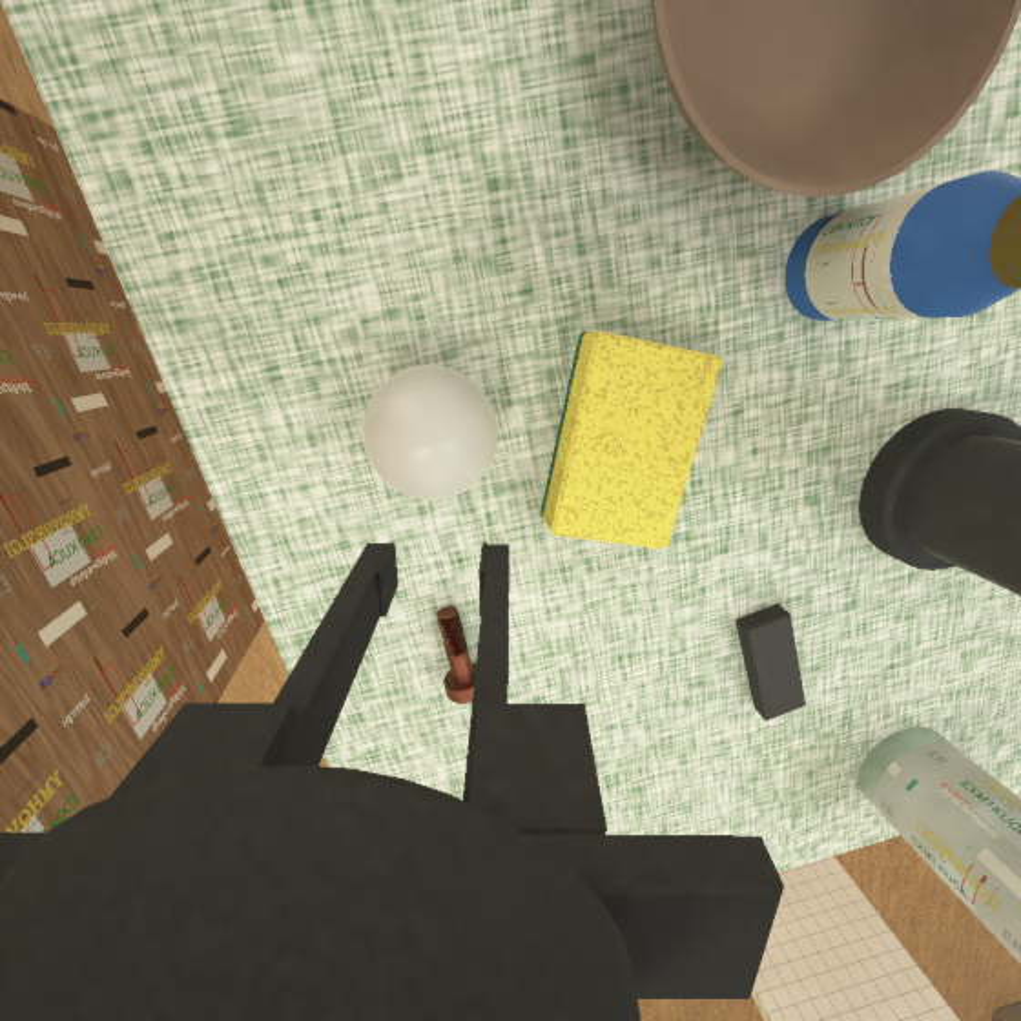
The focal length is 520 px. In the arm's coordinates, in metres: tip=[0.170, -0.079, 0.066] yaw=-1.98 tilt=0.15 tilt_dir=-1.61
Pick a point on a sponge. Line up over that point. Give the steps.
Sponge: at (628, 440)
Spot straight below the gripper: (436, 480)
Offset right in the image ~ 0.086 m
Offset up in the image ~ 0.009 m
Image right, in the arm's axes = (cos(yaw), sin(yaw)) = (cos(-1.98), sin(-1.98)) = (-0.398, -0.917)
Image up, in the arm's axes = (-sin(yaw), cos(yaw)) = (0.917, -0.398)
Move = offset right * image right + offset up * image up = 0.086 * (-0.398, -0.917) + 0.009 * (0.917, -0.398) = (-0.026, -0.082) m
New position = tip + move = (0.170, -0.079) + (-0.026, -0.082) = (0.144, -0.161) m
Distance to move = sqrt((-0.026)**2 + (-0.082)**2) = 0.086 m
Lined up already (within 0.02 m)? 0.086 >= 0.02, so no
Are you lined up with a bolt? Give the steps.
Bolt: at (456, 655)
Spot straight below the gripper: (436, 480)
Offset right in the image ~ 0.006 m
Offset up in the image ~ -0.105 m
Image right, in the arm's axes = (cos(yaw), sin(yaw)) = (cos(-1.98), sin(-1.98)) = (-0.398, -0.917)
Image up, in the arm's axes = (-sin(yaw), cos(yaw)) = (0.917, -0.398)
Move = offset right * image right + offset up * image up = 0.006 * (-0.398, -0.917) + (-0.105) * (0.917, -0.398) = (-0.099, 0.036) m
New position = tip + move = (0.170, -0.079) + (-0.099, 0.036) = (0.071, -0.043) m
Distance to move = sqrt((-0.099)**2 + 0.036**2) = 0.105 m
Lined up (within 0.02 m)? 0.105 >= 0.02, so no
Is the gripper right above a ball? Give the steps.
Ball: at (431, 433)
Spot straight below the gripper: (436, 480)
Offset right in the image ~ -0.002 m
Offset up in the image ~ 0.019 m
Image right, in the arm's axes = (cos(yaw), sin(yaw)) = (cos(-1.98), sin(-1.98)) = (-0.398, -0.917)
Image up, in the arm's axes = (-sin(yaw), cos(yaw)) = (0.917, -0.398)
Move = offset right * image right + offset up * image up = -0.002 * (-0.398, -0.917) + 0.019 * (0.917, -0.398) = (0.018, -0.006) m
New position = tip + move = (0.170, -0.079) + (0.018, -0.006) = (0.188, -0.085) m
Distance to move = sqrt(0.018**2 + (-0.006)**2) = 0.019 m
Lined up (within 0.02 m)? 0.019 < 0.02, so yes
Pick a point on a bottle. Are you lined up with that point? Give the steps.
Bottle: at (912, 254)
Spot straight below the gripper: (436, 480)
Offset right in the image ~ 0.168 m
Offset up in the image ~ 0.082 m
Image right, in the arm's axes = (cos(yaw), sin(yaw)) = (cos(-1.98), sin(-1.98)) = (-0.398, -0.917)
Image up, in the arm's axes = (-sin(yaw), cos(yaw)) = (0.917, -0.398)
Move = offset right * image right + offset up * image up = 0.168 * (-0.398, -0.917) + 0.082 * (0.917, -0.398) = (0.008, -0.187) m
New position = tip + move = (0.170, -0.079) + (0.008, -0.187) = (0.178, -0.266) m
Distance to move = sqrt(0.008**2 + (-0.187)**2) = 0.187 m
Lined up (within 0.02 m)? 0.187 >= 0.02, so no
